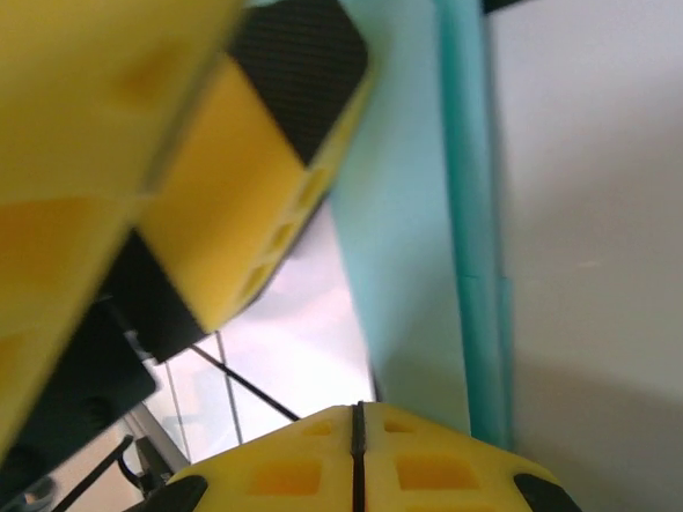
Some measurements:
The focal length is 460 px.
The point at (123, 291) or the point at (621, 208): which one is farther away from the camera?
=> the point at (123, 291)
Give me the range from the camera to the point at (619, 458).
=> roughly 0.065 metres
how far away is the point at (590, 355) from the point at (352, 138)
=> roughly 0.058 metres
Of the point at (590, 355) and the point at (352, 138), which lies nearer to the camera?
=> the point at (590, 355)
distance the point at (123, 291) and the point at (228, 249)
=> roughly 0.027 metres
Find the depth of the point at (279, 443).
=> roughly 0.073 metres
